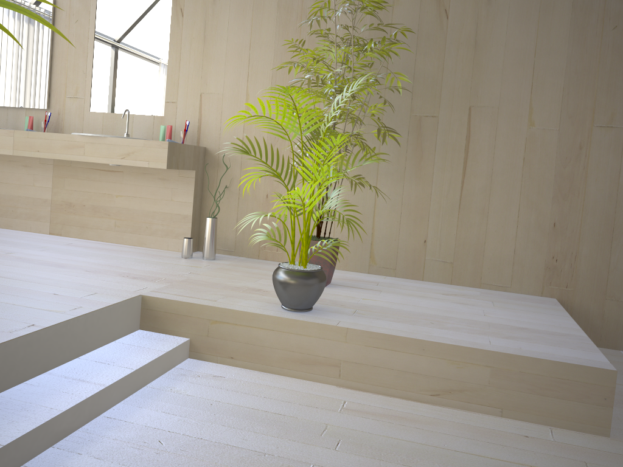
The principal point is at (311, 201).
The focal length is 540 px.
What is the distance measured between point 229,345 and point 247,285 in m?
0.55

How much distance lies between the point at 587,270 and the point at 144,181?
304cm

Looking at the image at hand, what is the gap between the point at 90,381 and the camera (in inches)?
77.3

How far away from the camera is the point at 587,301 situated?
10.9ft

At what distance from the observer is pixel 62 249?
3.63 metres

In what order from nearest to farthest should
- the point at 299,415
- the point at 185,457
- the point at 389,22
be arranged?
the point at 185,457 < the point at 299,415 < the point at 389,22

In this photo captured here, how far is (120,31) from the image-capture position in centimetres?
412

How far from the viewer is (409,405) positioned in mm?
2211

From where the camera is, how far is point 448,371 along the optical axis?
2.22m

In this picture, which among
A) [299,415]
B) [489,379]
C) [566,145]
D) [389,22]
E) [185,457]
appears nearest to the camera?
[185,457]

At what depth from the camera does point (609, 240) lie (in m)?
3.28

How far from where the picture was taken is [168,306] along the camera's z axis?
2.56m

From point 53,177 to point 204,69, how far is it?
57.2 inches

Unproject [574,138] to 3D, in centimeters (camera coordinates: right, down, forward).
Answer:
(161, -39, 331)

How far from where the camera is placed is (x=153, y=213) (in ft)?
12.9

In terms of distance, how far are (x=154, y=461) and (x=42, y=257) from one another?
2060 millimetres

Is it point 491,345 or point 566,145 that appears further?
point 566,145

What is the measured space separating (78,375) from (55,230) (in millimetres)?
2463

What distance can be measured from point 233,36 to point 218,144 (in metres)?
0.78

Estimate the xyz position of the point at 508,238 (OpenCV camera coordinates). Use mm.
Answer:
(1253, 235, 3429)

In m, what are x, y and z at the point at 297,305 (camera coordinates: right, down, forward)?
(-0.06, 0.48, 2.48)

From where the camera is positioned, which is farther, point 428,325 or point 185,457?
point 428,325

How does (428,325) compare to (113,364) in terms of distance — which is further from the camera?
(428,325)
